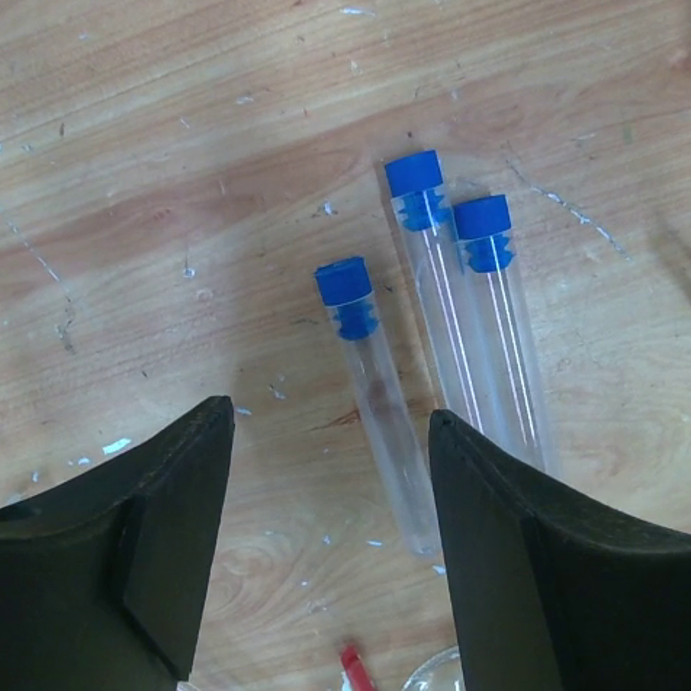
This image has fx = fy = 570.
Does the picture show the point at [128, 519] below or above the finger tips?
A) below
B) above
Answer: A)
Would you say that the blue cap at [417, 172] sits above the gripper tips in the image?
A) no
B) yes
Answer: B)
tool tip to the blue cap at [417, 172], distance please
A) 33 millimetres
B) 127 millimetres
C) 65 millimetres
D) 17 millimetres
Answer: C)
